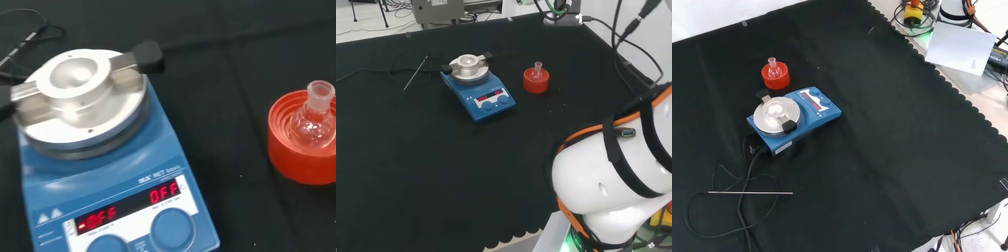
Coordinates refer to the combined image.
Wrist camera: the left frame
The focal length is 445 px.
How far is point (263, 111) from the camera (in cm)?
56.1
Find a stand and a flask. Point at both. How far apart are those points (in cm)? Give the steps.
Stand: pixel (310, 169), depth ~ 45.9 cm
Flask: pixel (315, 125), depth ~ 46.4 cm
Offset across the image ~ 4.5 cm
Depth offset = 46.4 - 45.9 = 0.5 cm
Total distance = sqrt(offset across the image**2 + depth offset**2) = sqrt(4.5**2 + 0.5**2) = 4.5 cm
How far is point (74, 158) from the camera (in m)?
0.452
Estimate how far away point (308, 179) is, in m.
0.471
